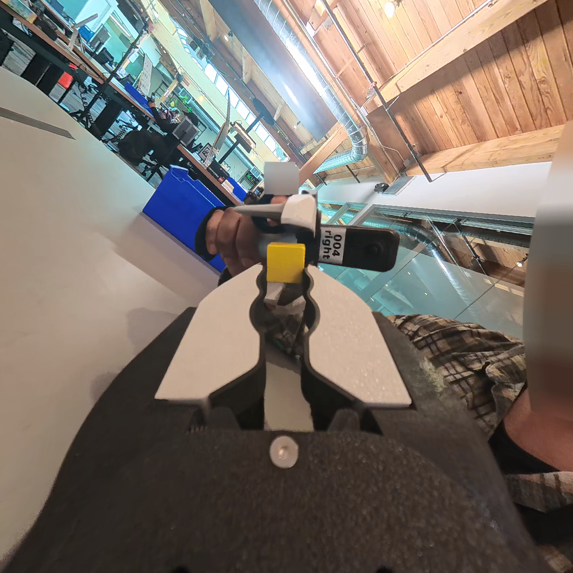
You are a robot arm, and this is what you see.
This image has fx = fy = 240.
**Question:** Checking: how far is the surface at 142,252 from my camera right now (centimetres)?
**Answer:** About 34.1 cm.

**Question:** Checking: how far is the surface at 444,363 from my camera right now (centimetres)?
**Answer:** About 36.6 cm.

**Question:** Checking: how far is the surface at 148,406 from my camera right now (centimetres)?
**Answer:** About 6.1 cm.

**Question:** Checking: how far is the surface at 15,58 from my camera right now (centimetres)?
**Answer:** About 316.1 cm.

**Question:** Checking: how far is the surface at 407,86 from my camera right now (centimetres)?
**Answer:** About 271.3 cm.

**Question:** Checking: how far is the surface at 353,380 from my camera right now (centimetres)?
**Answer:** About 6.8 cm.

